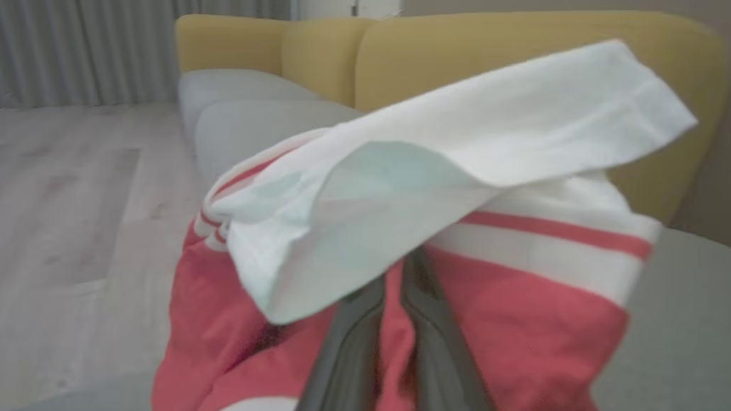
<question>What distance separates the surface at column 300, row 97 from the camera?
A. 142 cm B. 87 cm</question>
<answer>A</answer>
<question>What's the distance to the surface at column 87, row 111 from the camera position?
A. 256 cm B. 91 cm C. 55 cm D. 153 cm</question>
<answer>A</answer>
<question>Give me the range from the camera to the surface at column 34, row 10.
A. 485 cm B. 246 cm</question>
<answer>B</answer>
